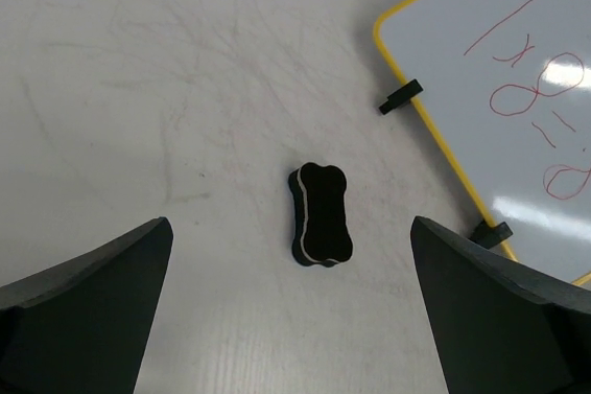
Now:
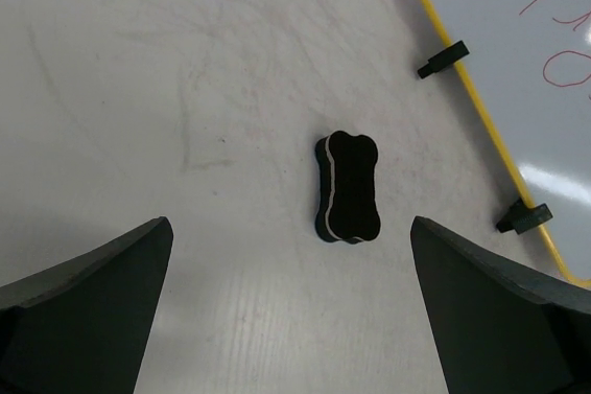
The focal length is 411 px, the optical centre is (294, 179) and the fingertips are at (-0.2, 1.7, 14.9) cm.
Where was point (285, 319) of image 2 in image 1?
[267, 341]
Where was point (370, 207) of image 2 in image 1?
[342, 231]
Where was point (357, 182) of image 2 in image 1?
[329, 209]
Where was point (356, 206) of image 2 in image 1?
[329, 231]
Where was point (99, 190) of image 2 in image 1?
[88, 224]
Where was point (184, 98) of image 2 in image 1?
[165, 138]
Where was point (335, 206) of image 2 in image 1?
[309, 231]
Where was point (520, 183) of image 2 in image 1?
[480, 204]
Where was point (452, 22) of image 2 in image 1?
[406, 63]
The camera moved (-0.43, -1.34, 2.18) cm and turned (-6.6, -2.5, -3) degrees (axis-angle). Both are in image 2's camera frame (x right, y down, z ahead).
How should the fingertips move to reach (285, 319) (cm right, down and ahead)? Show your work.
Match in image 1: (267, 341)
Lens distortion: small
Corrected for the turn = (267, 341) rotated by (6.6, 2.5, 3) degrees = (279, 287)
Parallax in y = 287 - 319 = -32 px
Pixels from centre = 287 - 179 = 108 px
Depth = (focal length * move down - pixels from centre * move ahead) / parallax = (411 * (-1.34) - 108 * 2.18) / (-32) = (-550.74 - 235.44) / (-32) = -786.18 / (-32) = 24.6 cm
Right of the camera = (x - centre x) * depth / focal length = (285 - 294) * 24.6 / 411 = -0.5 cm
Down from the camera = (y - centre y) * depth / focal length = (319 - 179) * 24.6 / 411 = 8.4 cm
From the fingertips = (right, down, depth) - fingertips = (-0.5, 8.4, 24.6) - (-0.2, 1.7, 14.9) = (-0.3, 6.7, 9.7) cm
Between the fingers? no
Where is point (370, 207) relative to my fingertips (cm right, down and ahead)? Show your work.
Match in image 1: (342, 231)
Lens distortion: small
Corrected for the turn = (342, 231) rotated by (6.6, 2.5, 3) degrees = (358, 186)
Parallax in y = 186 - 207 = -21 px
Pixels from centre = 186 - 179 = 7 px
Depth = (focal length * move down - pixels from centre * move ahead) / parallax = (411 * (-1.34) - 7 * 2.18) / (-21) = (-550.74 - 15.26) / (-21) = -566 / (-21) = 27.0 cm
Right of the camera = (x - centre x) * depth / focal length = (370 - 294) * 27.0 / 411 = 5.0 cm
Down from the camera = (y - centre y) * depth / focal length = (207 - 179) * 27.0 / 411 = 1.8 cm
From the fingertips = (right, down, depth) - fingertips = (5.0, 1.8, 27.0) - (-0.2, 1.7, 14.9) = (5.2, 0.1, 12.1) cm
Between the fingers? no
